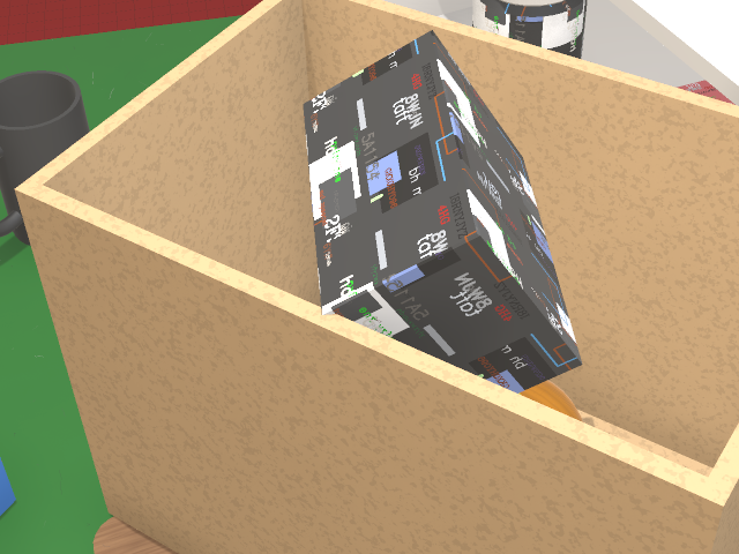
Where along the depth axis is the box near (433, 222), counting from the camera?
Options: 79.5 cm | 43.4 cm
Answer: 43.4 cm
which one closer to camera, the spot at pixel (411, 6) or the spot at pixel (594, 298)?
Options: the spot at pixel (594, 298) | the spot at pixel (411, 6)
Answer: the spot at pixel (594, 298)
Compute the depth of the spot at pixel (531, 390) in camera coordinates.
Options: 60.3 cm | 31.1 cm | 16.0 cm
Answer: 60.3 cm
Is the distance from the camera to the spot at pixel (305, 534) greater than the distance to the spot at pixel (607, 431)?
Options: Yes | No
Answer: No
